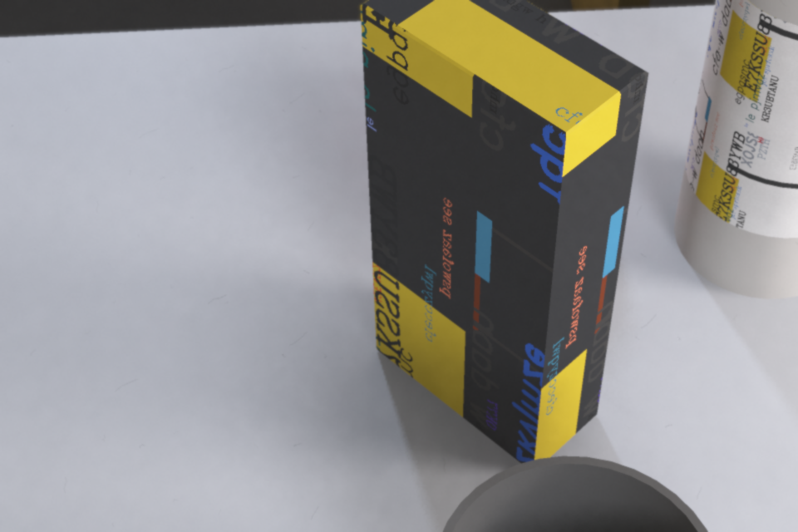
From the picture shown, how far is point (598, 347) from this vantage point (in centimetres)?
55.5

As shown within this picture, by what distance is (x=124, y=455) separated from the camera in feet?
1.925

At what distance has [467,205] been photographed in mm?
500

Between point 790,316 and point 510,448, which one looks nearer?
point 510,448

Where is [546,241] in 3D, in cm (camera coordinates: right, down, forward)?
(4.8, -0.8, 47.6)

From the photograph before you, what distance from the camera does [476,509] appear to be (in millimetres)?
478

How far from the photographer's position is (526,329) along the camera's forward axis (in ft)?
1.699

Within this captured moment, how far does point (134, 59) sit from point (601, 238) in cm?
33.2

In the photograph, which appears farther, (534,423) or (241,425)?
(241,425)

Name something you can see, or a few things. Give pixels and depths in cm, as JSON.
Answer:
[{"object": "box", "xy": [498, 208], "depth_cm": 48.6}]

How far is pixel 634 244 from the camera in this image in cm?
65.6

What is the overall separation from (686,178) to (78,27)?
1.724 metres

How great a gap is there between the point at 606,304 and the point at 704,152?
10.2 centimetres

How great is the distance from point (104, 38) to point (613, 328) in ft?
1.023

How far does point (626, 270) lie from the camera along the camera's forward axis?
64.6 centimetres

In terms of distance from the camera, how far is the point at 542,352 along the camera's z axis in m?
0.519

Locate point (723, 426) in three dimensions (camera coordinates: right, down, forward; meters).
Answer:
(0.132, 0.065, 0.591)
